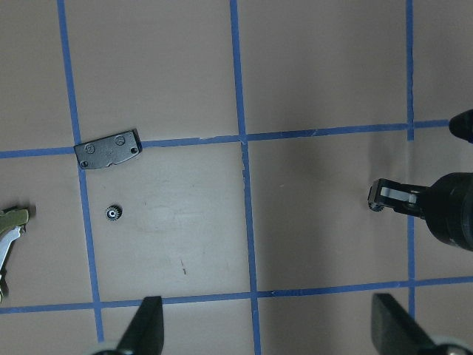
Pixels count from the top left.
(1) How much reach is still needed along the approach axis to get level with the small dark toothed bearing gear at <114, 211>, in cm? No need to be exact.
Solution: The approach-axis offset between the TCP and the small dark toothed bearing gear at <114, 211> is 34 cm.
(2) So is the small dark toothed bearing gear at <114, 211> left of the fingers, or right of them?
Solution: To line up with the small dark toothed bearing gear at <114, 211>, the gripper must shift left.
